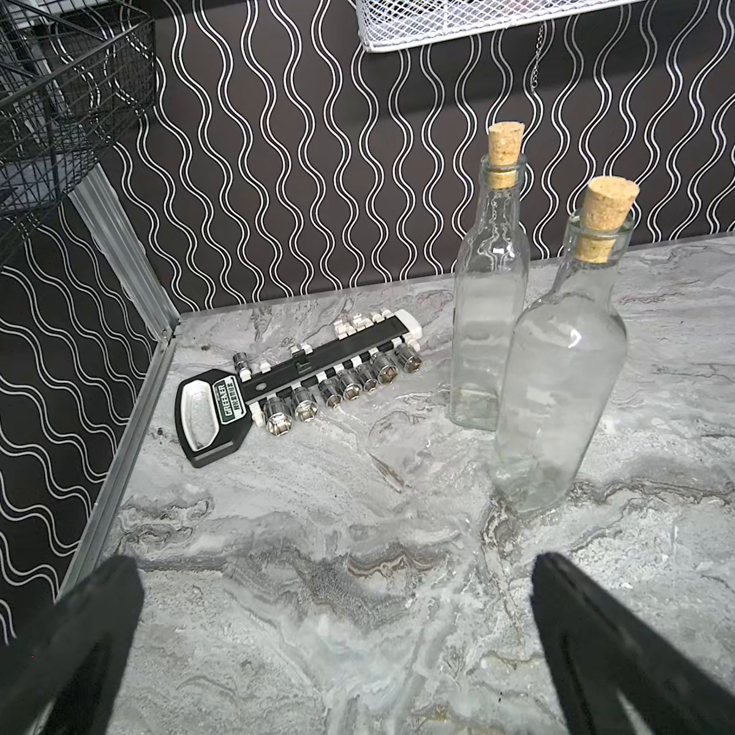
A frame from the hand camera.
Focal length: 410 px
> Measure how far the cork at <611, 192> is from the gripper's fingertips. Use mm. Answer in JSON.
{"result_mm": 205}
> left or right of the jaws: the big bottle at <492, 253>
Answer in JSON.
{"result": "right"}
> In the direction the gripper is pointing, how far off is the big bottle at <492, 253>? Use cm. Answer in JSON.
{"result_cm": 24.3}
